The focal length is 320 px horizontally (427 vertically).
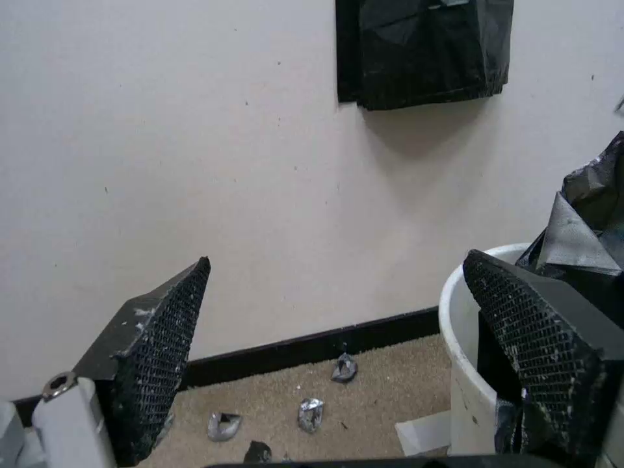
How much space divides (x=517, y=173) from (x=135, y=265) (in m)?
0.763

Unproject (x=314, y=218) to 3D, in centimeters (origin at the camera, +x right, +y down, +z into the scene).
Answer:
(0.6, -2.6, 60.6)

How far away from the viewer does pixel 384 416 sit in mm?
580

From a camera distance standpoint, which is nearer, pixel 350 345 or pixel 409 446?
pixel 409 446

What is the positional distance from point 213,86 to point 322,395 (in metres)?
0.474

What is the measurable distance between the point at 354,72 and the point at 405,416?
18.33 inches

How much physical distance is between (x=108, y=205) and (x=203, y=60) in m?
0.256

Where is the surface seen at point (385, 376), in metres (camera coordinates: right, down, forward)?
(0.151, 0.215, 0.646)

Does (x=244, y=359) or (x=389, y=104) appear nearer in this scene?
(x=389, y=104)

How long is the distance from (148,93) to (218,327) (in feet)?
1.156

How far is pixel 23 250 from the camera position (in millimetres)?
558

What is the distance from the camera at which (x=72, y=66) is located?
0.488 metres

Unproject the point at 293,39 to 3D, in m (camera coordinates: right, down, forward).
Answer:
(-0.030, -0.241, 0.514)

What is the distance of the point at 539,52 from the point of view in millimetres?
574

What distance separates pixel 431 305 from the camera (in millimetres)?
705

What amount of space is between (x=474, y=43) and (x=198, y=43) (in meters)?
0.417

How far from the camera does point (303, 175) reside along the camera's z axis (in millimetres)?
580

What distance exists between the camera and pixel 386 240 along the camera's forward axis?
2.105ft

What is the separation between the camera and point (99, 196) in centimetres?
54.8

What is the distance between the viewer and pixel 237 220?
58.9 centimetres
